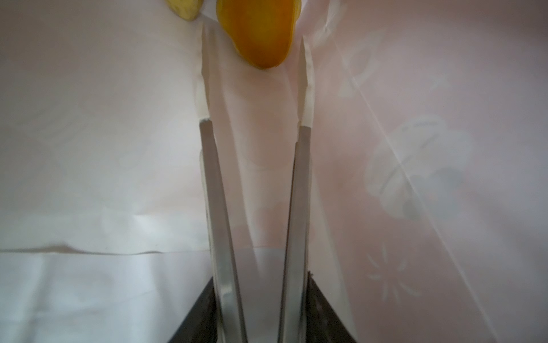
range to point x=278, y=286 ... 0.198 m
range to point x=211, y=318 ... 0.076 m
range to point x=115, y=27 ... 0.152 m
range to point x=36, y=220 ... 0.122 m
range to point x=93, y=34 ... 0.145 m
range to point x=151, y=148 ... 0.154 m
